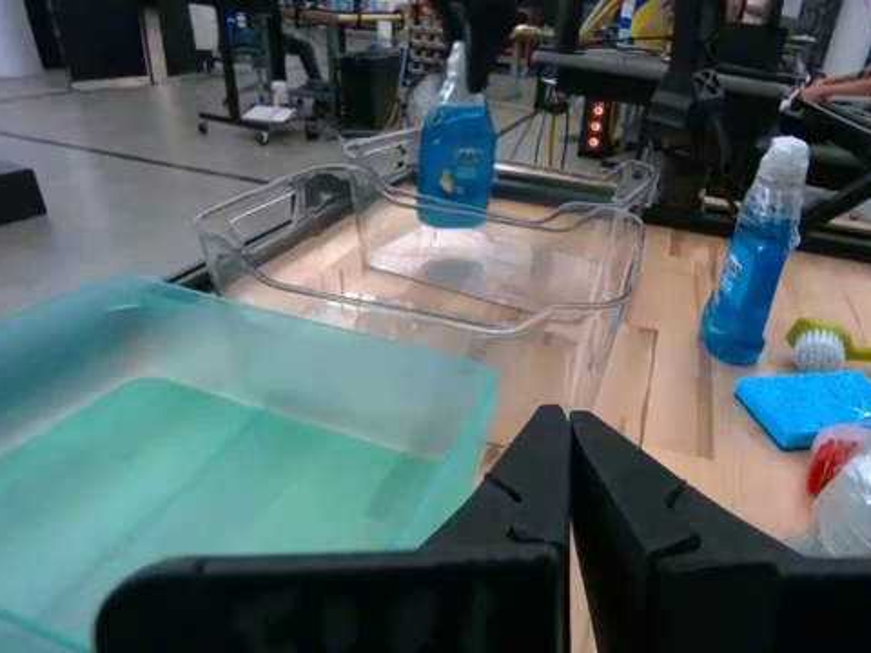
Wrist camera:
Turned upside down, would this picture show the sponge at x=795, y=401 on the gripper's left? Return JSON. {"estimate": "yes"}
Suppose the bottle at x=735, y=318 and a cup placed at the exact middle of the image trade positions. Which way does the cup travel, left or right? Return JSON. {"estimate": "right"}
